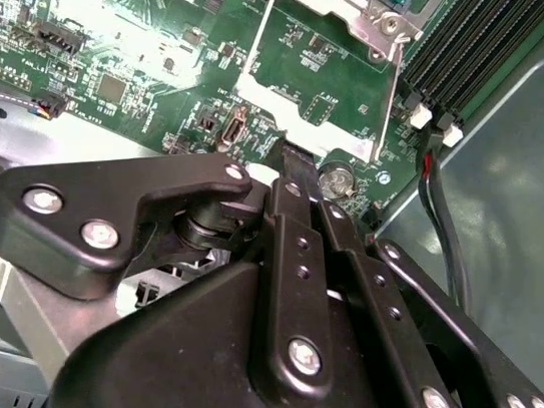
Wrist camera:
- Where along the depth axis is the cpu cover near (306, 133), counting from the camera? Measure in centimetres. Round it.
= 15
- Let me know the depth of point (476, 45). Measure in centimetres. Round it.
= 18
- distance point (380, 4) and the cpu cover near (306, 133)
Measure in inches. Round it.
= 3
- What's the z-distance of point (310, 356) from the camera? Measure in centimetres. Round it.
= 7
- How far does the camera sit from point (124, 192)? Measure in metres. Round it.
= 0.08
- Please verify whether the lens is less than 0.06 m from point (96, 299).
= No
